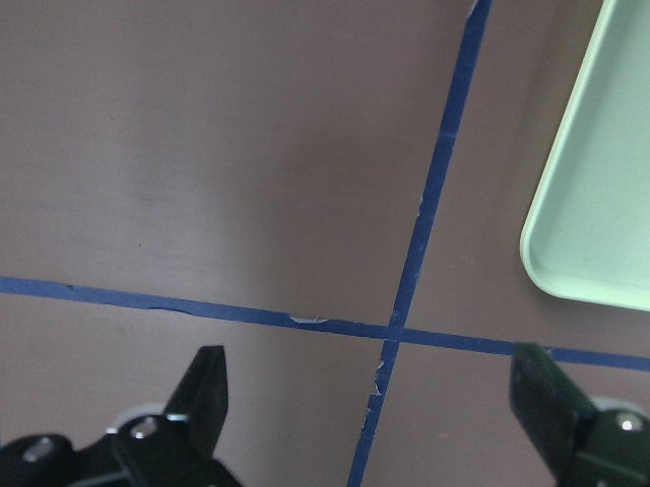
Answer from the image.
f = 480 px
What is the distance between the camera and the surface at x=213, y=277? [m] 0.266m
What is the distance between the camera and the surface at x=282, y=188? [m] 0.249m
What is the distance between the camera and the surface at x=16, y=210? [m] 0.247m
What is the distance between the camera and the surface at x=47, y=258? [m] 0.257m
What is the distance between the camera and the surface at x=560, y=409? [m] 0.112m
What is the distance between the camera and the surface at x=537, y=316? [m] 0.286m
